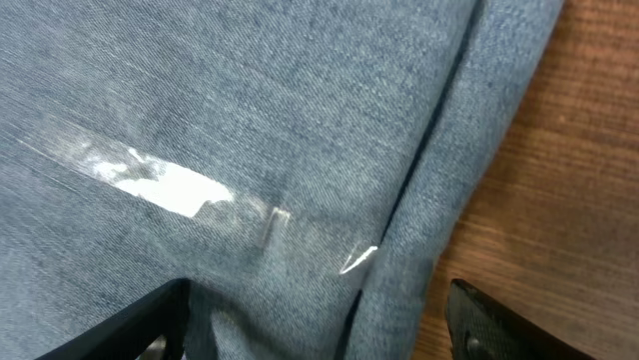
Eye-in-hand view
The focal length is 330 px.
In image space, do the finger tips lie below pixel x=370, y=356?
No.
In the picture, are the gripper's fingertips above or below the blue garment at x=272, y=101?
The gripper's fingertips appear below the blue garment at x=272, y=101 in the picture.
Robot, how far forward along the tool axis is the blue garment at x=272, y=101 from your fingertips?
The blue garment at x=272, y=101: 2 centimetres.
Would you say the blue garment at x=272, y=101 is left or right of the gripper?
I'd say left.
